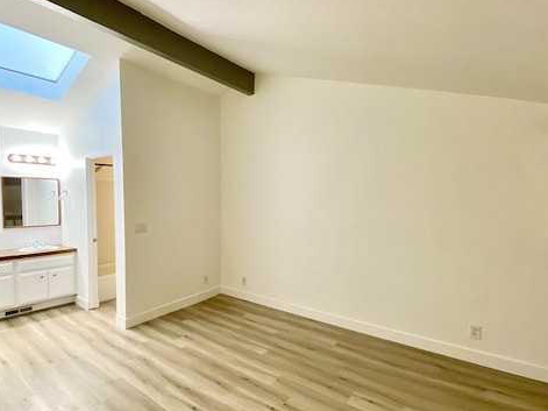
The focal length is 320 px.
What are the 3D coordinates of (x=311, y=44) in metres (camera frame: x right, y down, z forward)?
(0.27, -1.26, 2.62)

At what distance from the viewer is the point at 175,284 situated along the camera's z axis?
4008 millimetres

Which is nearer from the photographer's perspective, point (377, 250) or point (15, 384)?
point (15, 384)

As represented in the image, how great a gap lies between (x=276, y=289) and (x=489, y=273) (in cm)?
227

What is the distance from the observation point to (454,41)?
2.03m

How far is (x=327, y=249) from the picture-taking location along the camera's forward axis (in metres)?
3.83

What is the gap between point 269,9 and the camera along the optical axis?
2086 millimetres

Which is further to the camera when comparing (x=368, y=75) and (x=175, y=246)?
(x=175, y=246)

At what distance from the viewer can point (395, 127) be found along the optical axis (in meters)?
3.42

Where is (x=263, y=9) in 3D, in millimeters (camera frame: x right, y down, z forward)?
(-83, -1247, 2101)

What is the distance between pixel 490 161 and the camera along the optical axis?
301 centimetres

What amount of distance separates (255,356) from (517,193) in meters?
2.66

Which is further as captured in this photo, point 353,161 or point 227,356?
point 353,161

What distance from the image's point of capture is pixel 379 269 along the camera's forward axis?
351cm

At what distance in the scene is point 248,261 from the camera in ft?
14.6

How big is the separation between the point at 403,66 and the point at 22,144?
183 inches

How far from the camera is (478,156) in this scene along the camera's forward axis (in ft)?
10.0

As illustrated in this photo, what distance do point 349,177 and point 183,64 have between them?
2.10 m

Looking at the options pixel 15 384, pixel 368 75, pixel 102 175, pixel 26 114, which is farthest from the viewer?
pixel 102 175

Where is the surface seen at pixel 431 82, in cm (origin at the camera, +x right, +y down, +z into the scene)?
(132, -105, 296)

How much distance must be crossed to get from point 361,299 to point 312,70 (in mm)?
2510

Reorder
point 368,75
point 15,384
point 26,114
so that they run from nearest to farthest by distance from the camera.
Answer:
point 15,384
point 368,75
point 26,114

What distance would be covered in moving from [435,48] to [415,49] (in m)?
0.13
